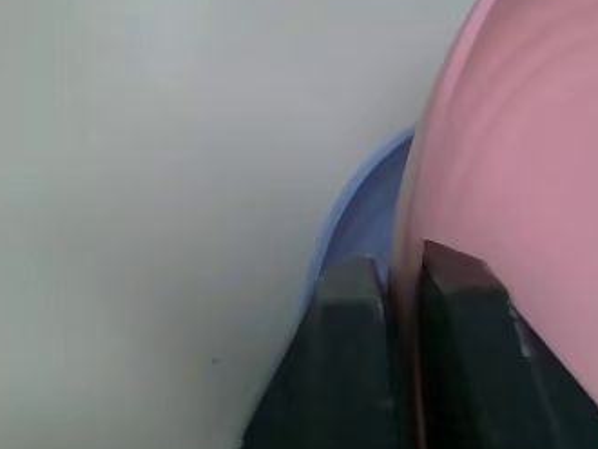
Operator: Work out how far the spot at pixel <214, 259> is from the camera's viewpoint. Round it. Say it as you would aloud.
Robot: Seventeen centimetres
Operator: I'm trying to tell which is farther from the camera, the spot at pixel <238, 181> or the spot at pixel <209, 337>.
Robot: The spot at pixel <238, 181>
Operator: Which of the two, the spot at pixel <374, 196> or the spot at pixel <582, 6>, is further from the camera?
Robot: The spot at pixel <374, 196>
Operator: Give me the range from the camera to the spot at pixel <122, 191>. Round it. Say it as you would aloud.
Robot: Seventeen centimetres
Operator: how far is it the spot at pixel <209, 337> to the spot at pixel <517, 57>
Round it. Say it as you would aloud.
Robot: Nine centimetres
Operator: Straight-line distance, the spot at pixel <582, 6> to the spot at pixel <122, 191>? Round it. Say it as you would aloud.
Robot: Eleven centimetres
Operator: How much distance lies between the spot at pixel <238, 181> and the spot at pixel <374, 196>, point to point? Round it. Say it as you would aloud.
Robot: Four centimetres
